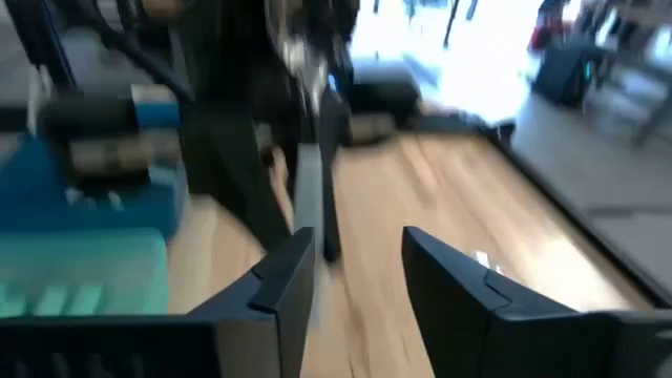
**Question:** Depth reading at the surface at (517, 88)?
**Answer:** 352.5 cm

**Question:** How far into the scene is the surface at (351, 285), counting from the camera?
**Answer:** 37.2 cm

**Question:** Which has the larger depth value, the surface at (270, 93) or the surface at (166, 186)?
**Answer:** The surface at (166, 186)

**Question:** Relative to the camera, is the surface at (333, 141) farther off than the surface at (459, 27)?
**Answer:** No

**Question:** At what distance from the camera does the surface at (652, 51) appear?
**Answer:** 287.8 cm

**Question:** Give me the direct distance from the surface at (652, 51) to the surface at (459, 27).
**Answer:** 204.1 cm

